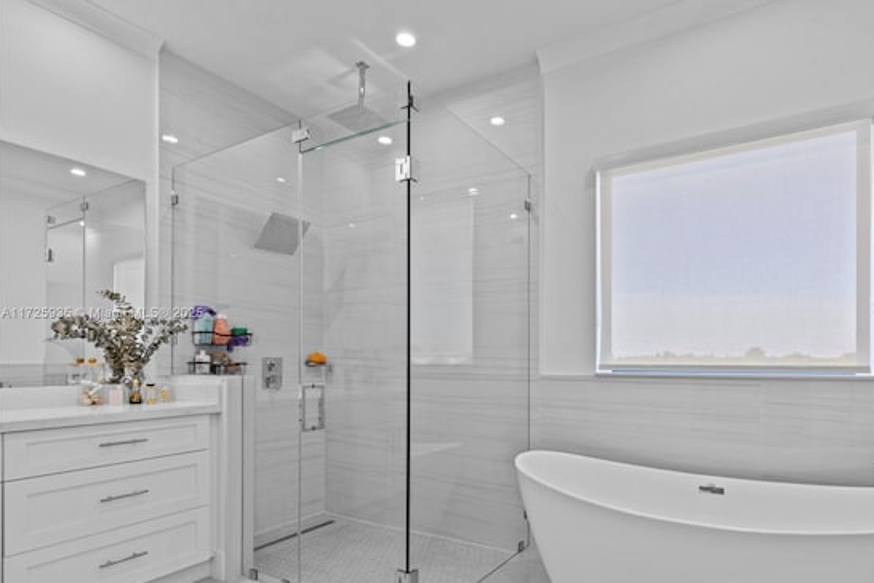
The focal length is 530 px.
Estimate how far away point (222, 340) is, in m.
2.676
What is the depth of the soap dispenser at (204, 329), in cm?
267.2
